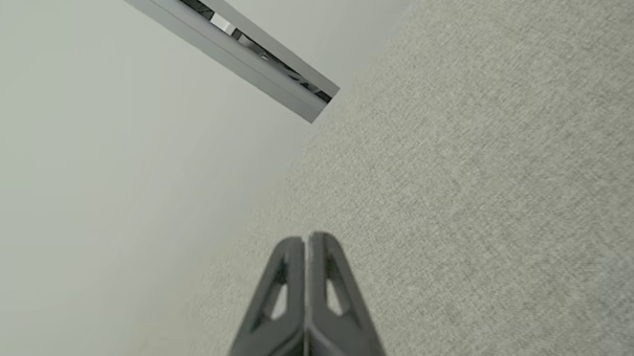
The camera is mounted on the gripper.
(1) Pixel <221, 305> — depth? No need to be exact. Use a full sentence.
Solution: Looking through the camera, pixel <221, 305> is about 37 centimeters away.
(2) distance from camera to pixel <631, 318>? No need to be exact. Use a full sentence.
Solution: Pixel <631, 318> sits 14 centimeters from the camera.
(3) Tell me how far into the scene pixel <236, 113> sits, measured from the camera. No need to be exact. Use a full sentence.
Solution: Pixel <236, 113> appears at a camera distance of 64 centimeters.
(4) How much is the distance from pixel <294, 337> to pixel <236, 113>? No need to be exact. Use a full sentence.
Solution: In the real scene, pixel <294, 337> and pixel <236, 113> are separated by 58 centimeters, point to point.
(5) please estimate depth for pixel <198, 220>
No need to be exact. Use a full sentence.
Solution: The distance between the lens and pixel <198, 220> is 70 centimeters.
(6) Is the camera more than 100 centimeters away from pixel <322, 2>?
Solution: no
